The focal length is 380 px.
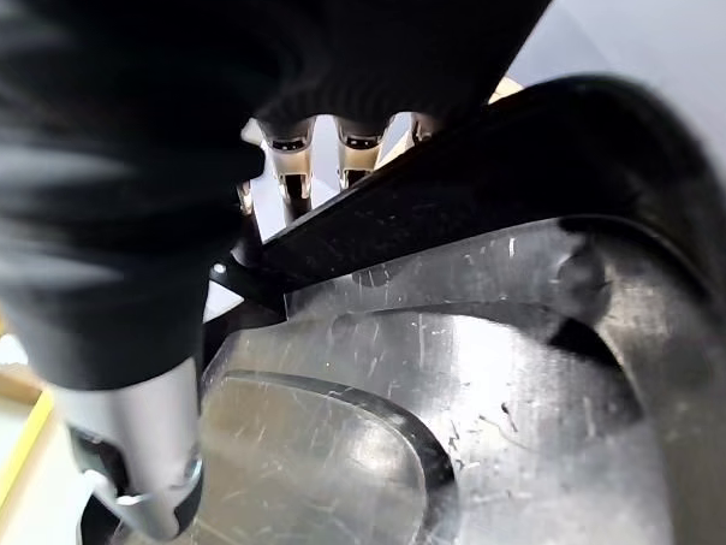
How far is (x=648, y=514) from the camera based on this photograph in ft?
0.29

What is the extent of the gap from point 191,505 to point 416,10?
0.361 feet

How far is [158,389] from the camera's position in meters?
0.07

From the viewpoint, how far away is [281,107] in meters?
0.09

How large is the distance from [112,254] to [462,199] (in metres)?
0.10

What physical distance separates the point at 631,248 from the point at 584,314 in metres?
0.02

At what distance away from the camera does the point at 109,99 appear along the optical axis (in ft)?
0.14

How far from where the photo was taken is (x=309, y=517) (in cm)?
13.9

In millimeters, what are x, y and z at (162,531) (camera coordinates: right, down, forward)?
(-45, 59, 81)

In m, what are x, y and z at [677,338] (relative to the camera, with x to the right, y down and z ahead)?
(0.078, 0.017, 0.099)

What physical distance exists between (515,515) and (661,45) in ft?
0.79

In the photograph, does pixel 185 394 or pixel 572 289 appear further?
pixel 572 289

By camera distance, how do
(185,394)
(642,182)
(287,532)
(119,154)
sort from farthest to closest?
(287,532)
(642,182)
(185,394)
(119,154)

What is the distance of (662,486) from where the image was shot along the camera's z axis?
88mm

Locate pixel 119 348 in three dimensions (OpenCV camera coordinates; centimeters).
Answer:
(-3.9, 1.2, 5.8)

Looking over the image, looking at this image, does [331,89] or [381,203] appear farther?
[381,203]

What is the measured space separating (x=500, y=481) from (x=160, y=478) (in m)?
0.09

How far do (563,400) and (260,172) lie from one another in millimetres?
100

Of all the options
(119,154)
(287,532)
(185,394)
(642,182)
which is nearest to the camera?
(119,154)

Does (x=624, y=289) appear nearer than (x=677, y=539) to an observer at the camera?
No

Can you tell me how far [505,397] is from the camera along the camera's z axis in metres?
0.12

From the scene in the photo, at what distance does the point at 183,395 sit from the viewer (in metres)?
0.07

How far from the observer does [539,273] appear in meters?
0.12
